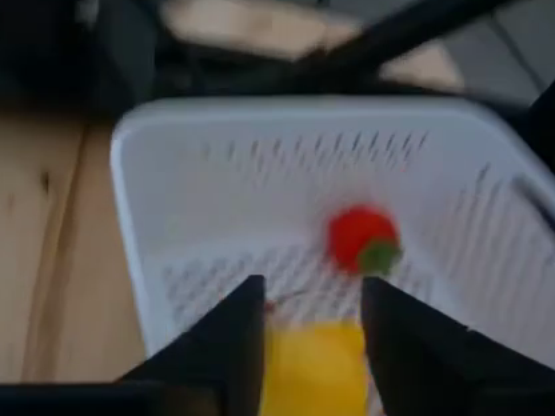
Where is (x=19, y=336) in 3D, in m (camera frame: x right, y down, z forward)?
(-0.110, 0.055, 0.179)

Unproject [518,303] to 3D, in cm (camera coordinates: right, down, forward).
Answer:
(13.0, 5.2, 23.1)

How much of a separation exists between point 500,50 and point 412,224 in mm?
2378

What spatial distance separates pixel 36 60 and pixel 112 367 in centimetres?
17.9

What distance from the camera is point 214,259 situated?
228 millimetres

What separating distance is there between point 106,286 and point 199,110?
3.79 inches

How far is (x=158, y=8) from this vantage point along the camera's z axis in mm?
347

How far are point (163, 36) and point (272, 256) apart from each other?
177 mm

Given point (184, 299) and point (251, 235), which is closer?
point (184, 299)

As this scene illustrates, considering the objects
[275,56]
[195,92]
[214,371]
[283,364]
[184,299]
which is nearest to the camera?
[214,371]

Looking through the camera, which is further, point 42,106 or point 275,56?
point 275,56

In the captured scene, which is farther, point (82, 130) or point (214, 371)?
point (82, 130)

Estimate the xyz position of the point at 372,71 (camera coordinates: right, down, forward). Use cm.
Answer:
(6.0, -8.6, 27.4)

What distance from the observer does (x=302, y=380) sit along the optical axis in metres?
0.157

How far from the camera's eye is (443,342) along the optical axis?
6.9 centimetres

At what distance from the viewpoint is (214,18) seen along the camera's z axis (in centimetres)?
37.9

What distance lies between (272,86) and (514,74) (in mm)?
2224

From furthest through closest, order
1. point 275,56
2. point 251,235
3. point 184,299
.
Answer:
1. point 275,56
2. point 251,235
3. point 184,299

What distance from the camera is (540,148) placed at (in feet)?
1.139

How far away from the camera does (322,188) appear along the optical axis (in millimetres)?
238

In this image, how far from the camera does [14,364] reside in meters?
0.172

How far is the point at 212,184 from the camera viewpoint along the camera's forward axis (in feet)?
0.671

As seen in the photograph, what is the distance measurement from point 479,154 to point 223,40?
0.649ft
